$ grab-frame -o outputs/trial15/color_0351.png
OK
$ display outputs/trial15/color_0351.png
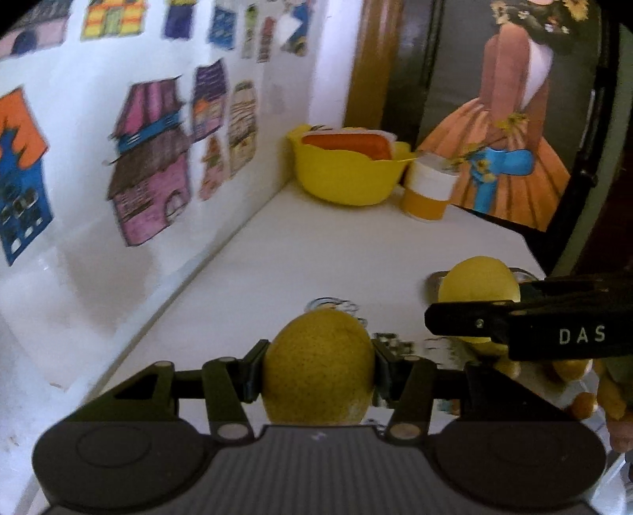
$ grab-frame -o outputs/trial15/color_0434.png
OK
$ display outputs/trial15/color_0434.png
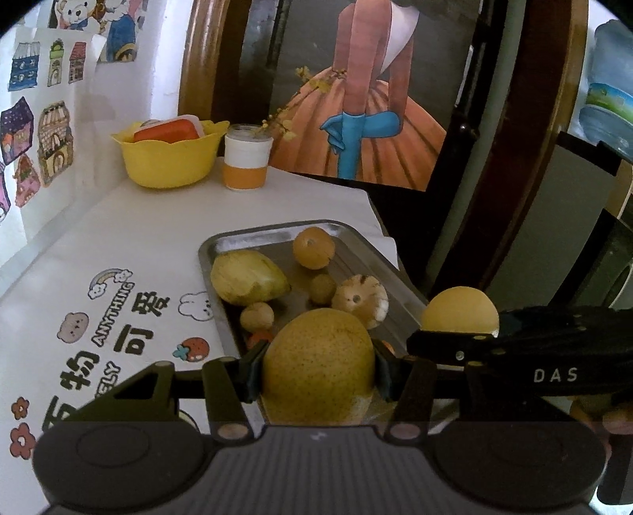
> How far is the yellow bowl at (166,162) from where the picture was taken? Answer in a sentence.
The yellow bowl at (166,162) has a depth from the camera of 0.38 m.
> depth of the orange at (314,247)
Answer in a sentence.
The distance between the lens and the orange at (314,247) is 0.31 m.
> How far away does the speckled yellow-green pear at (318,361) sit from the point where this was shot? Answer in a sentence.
The distance from the camera to the speckled yellow-green pear at (318,361) is 0.11 m.
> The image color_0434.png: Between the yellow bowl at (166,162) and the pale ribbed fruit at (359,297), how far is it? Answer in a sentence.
The distance separating the pale ribbed fruit at (359,297) and the yellow bowl at (166,162) is roughly 0.36 m.
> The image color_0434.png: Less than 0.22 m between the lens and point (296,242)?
no
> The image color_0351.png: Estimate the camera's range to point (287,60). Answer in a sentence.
From where the picture was taken, point (287,60) is about 0.34 m away.
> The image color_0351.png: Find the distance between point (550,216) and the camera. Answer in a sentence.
By my estimate, point (550,216) is 0.80 m from the camera.
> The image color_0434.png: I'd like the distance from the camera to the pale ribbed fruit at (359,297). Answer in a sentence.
The z-distance from the camera to the pale ribbed fruit at (359,297) is 0.25 m.
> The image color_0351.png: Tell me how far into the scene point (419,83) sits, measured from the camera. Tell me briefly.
Measured from the camera, point (419,83) is 0.62 m away.
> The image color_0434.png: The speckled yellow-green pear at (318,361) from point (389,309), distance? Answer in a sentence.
Point (389,309) lies at a distance from the speckled yellow-green pear at (318,361) of about 0.21 m.
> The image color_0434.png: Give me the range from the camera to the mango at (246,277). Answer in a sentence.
Looking through the camera, the mango at (246,277) is about 0.24 m away.
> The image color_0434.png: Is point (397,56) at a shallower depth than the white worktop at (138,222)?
no
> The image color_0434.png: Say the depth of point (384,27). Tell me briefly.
In camera coordinates, point (384,27) has a depth of 0.61 m.
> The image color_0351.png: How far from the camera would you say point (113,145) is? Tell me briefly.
The camera is separated from point (113,145) by 0.13 m.
